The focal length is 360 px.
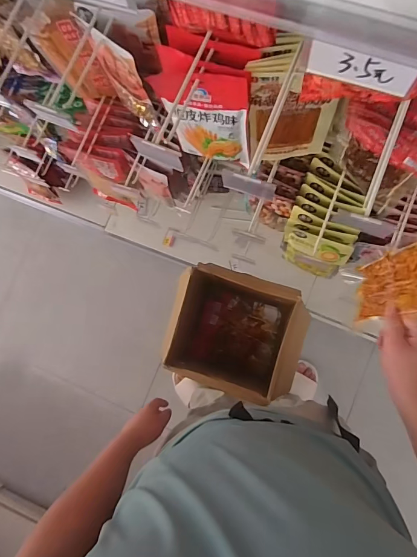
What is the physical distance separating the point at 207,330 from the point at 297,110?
2.083ft

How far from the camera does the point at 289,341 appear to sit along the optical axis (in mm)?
796

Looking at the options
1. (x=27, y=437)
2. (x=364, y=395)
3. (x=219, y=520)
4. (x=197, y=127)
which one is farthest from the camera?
(x=27, y=437)

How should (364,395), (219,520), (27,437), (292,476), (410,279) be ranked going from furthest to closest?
1. (27,437)
2. (364,395)
3. (410,279)
4. (292,476)
5. (219,520)

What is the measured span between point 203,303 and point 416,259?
0.631m

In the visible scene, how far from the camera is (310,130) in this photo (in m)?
0.742

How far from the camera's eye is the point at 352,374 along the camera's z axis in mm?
1514

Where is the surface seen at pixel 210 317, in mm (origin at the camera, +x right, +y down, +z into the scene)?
(7, 119, 1071)

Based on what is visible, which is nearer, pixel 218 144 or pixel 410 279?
pixel 410 279

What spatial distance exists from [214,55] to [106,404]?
1.753 metres

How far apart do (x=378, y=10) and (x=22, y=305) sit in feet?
6.693

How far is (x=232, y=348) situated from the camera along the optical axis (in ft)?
3.481

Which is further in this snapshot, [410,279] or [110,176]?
[110,176]

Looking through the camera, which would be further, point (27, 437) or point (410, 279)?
point (27, 437)

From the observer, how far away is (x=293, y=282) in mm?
1490

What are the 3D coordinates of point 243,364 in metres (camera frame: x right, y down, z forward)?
(0.106, 0.256, 1.055)

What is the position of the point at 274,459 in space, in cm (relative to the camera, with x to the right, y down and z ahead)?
(7.1, 19.5, 37.9)

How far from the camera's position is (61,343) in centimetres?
197.7

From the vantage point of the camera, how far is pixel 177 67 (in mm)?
653

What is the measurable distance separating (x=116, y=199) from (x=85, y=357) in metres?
1.115

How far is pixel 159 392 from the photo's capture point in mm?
1598

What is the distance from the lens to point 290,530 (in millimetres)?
279

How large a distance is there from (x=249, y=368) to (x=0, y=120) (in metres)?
1.145
